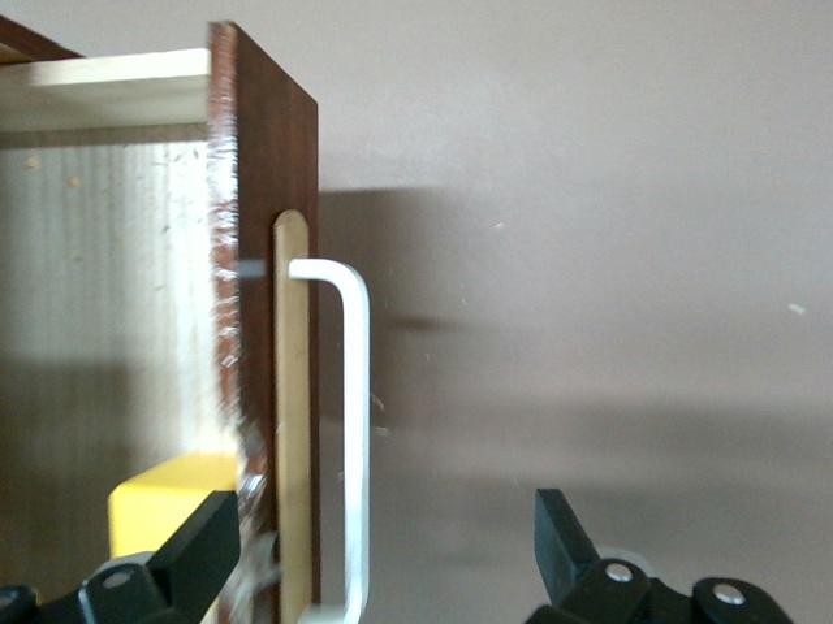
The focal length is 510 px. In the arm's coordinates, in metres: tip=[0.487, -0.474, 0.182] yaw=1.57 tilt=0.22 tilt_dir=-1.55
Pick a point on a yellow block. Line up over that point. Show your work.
Yellow block: at (154, 501)
Going straight down, the gripper lands at: (467, 380)
Gap right in the picture ≈ -0.109 m
Gap up in the picture ≈ -0.016 m
Picture right, in the arm's axes = (cos(yaw), sin(yaw)) = (cos(1.57), sin(1.57)) = (0.001, 1.000)
Picture up, in the arm's axes = (-sin(yaw), cos(yaw)) = (-1.000, 0.001)
Move = gap right * picture right + gap up * picture up = -0.109 * (0.001, 1.000) + (-0.016) * (-1.000, 0.001) = (0.016, -0.109) m
New position = tip + move = (0.487, -0.474) + (0.016, -0.109) = (0.503, -0.583) m
Length of the move = sqrt(0.016^2 + (-0.109)^2) = 0.110 m
Lined up before moving (within 0.02 m)? 0.110 >= 0.02, so no
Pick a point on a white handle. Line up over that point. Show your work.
White handle: at (342, 276)
Going straight down, the gripper lands at: (467, 380)
Gap right in the picture ≈ -0.024 m
Gap up in the picture ≈ 0.076 m
Picture right, in the arm's axes = (cos(yaw), sin(yaw)) = (cos(1.57), sin(1.57)) = (0.001, 1.000)
Picture up, in the arm's axes = (-sin(yaw), cos(yaw)) = (-1.000, 0.001)
Move = gap right * picture right + gap up * picture up = -0.024 * (0.001, 1.000) + 0.076 * (-1.000, 0.001) = (-0.076, -0.024) m
New position = tip + move = (0.487, -0.474) + (-0.076, -0.024) = (0.411, -0.498) m
Length of the move = sqrt((-0.076)^2 + (-0.024)^2) = 0.080 m
Lined up before moving (within 0.02 m)? 0.080 >= 0.02, so no
